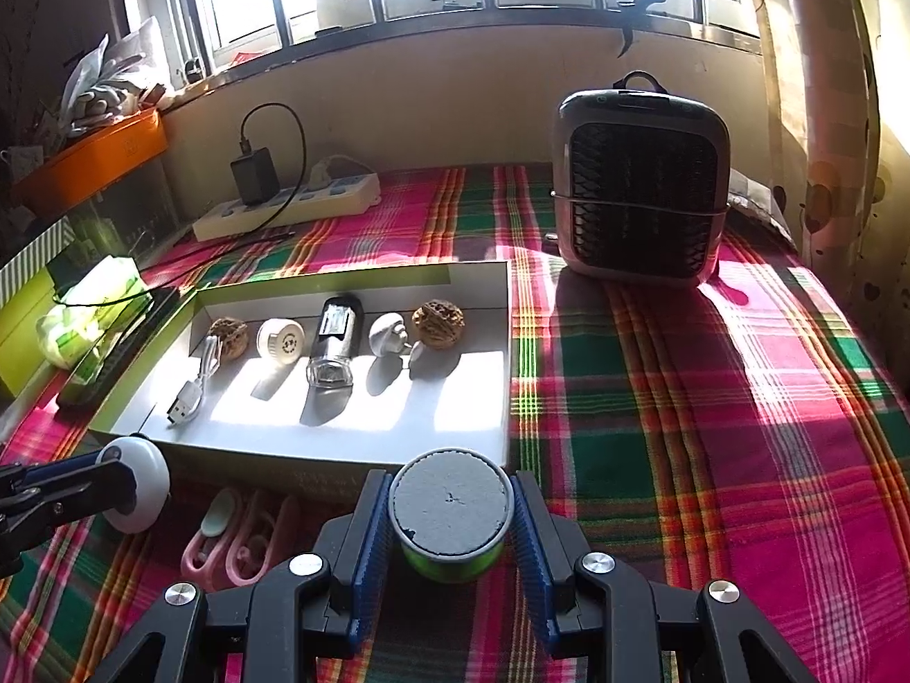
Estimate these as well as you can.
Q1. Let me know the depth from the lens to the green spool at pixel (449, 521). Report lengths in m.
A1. Roughly 0.105 m.

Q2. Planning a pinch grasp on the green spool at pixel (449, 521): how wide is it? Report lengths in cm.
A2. Something like 3.3 cm.

